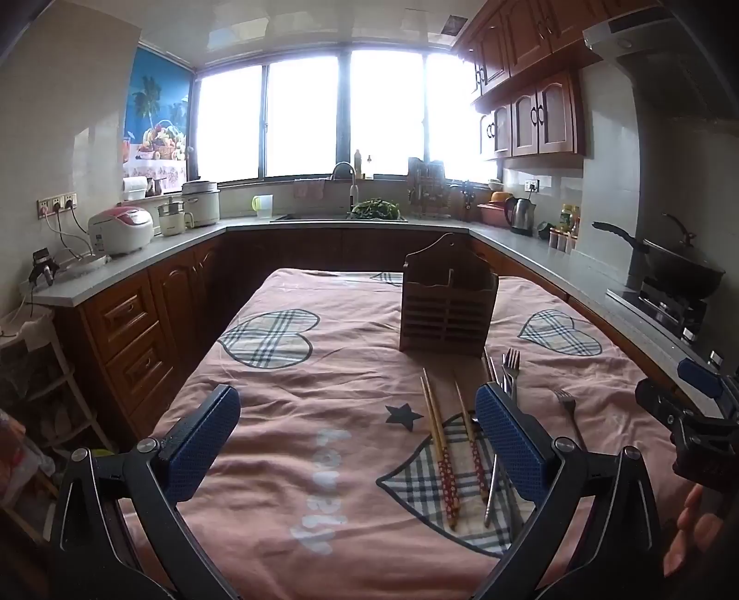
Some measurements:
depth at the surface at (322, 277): 0.8 m
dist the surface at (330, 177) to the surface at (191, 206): 1.1 m
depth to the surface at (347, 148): 2.0 m
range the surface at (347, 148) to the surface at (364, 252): 1.0 m
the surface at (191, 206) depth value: 1.5 m
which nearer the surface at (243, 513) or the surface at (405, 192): The surface at (243, 513)
